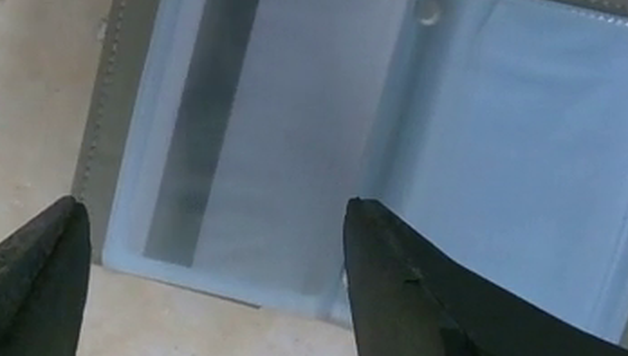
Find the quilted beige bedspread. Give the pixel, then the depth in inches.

not in the image

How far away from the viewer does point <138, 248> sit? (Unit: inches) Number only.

8.7

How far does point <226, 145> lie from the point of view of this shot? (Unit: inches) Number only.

8.2

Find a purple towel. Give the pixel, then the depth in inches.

not in the image

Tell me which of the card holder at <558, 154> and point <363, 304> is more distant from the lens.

card holder at <558, 154>

